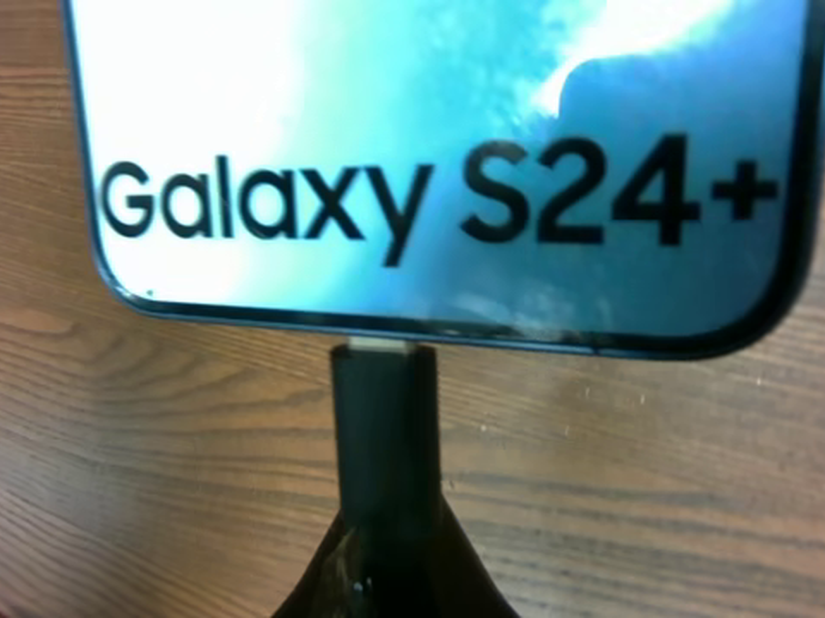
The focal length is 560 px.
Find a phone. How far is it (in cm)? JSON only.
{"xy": [514, 174], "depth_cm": 4.9}
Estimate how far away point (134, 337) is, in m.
0.33
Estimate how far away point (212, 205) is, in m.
0.06
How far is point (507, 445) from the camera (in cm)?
24.9
